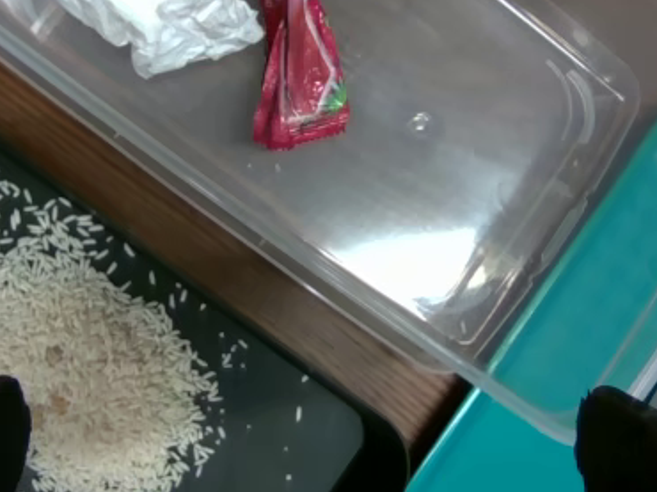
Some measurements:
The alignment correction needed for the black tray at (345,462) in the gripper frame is 2.0 centimeters right and 16.2 centimeters down.
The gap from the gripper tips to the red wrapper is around 17.8 centimeters.
